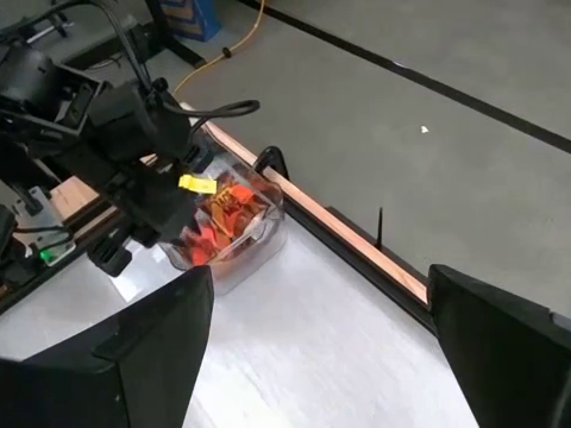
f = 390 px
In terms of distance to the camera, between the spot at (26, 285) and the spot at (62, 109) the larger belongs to the spot at (26, 285).
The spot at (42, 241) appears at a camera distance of 63.9 cm.
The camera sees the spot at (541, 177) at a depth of 154.9 cm.
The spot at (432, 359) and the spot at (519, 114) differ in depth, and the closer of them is the spot at (432, 359).
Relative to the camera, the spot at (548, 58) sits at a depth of 193.3 cm.
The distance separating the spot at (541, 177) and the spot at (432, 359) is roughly 141.5 cm.
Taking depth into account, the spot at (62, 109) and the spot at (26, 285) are 39.9 cm apart.
